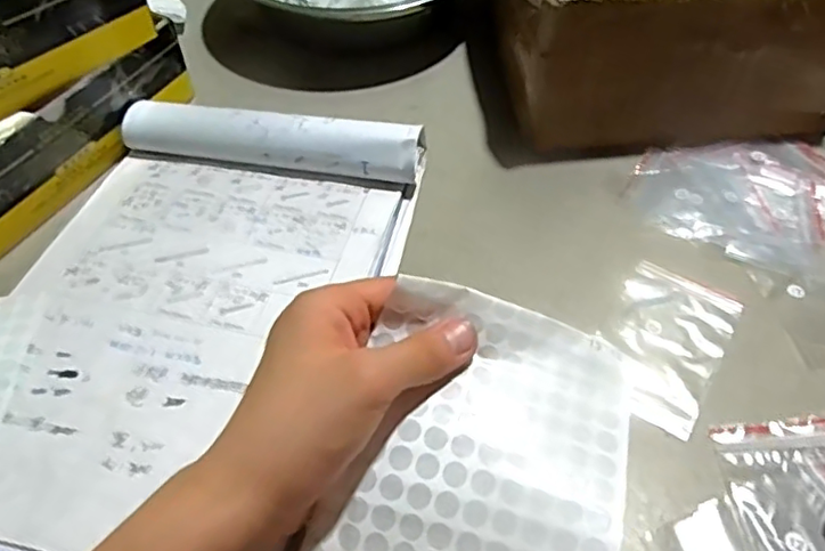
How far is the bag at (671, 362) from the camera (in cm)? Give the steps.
Opposite edges: (693, 280), (635, 417)
Actual size ~ 8.9 cm
Size in the image = sqrt((693 - 635)**2 + (417 - 280)**2) = 149 px
Focal length ~ 680 px
Depth = focal length * actual size / size in the image = 680 * 8.9 / 149 = 40.6 cm
